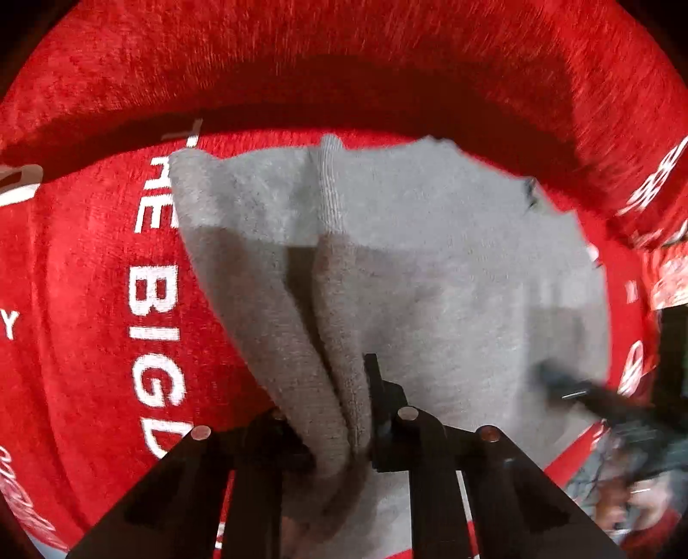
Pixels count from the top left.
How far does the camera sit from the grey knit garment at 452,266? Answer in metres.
About 0.149 m.
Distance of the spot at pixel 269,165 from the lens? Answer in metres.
0.131 m or so.
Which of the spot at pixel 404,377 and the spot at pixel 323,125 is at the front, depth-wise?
The spot at pixel 404,377 is in front.
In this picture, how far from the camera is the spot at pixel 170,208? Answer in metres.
Roughly 0.121 m.
